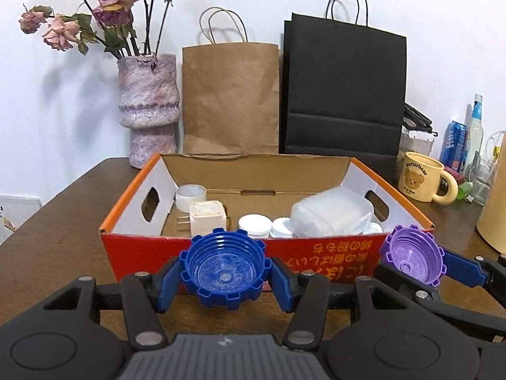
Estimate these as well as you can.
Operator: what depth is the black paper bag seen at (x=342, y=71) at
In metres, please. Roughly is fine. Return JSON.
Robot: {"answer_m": 0.42}
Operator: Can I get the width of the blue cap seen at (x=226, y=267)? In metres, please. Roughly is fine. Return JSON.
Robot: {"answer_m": 0.05}
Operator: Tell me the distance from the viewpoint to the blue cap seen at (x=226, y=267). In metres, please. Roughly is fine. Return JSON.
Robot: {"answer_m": 0.15}
